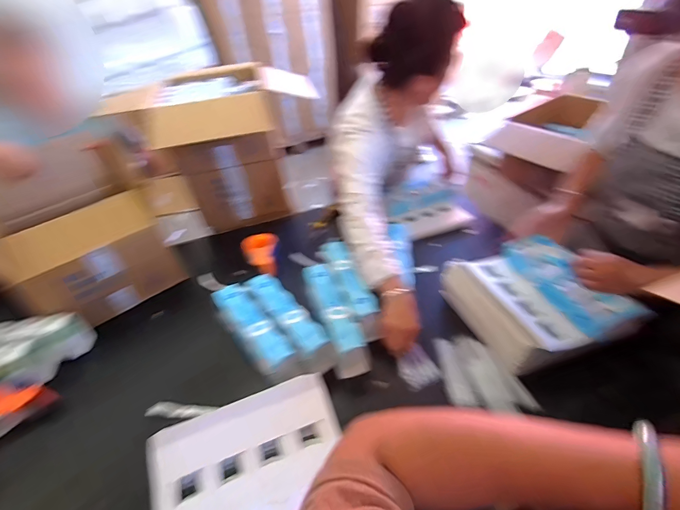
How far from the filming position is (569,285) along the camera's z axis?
0.732m

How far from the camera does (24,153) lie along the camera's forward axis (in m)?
0.904

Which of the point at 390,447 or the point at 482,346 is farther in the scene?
the point at 482,346

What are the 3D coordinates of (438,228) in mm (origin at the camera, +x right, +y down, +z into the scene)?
(313, -83, 1109)

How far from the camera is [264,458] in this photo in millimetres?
557

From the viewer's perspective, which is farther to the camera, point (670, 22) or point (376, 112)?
point (376, 112)

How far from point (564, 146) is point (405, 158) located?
1.760 ft

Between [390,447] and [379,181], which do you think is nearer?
[390,447]

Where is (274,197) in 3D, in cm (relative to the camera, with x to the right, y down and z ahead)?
(-22.4, -19.9, 119.3)

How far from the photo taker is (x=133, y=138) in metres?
1.207

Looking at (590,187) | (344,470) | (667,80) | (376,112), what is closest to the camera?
(344,470)

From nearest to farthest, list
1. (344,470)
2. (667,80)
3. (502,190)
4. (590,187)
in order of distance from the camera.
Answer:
(344,470) → (667,80) → (590,187) → (502,190)

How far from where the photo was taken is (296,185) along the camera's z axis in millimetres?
2644

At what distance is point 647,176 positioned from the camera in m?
0.656

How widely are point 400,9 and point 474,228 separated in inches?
24.61

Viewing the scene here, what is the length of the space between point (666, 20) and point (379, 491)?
674mm

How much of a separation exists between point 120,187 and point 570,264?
3.940ft

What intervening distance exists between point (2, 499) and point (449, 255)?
45.90 inches

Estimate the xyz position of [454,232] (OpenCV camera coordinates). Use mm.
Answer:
(361, -71, 1096)

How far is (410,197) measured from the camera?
3.735 ft

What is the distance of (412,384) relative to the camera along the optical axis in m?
0.728

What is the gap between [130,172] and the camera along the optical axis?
1033mm

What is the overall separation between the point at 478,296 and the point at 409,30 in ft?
2.019
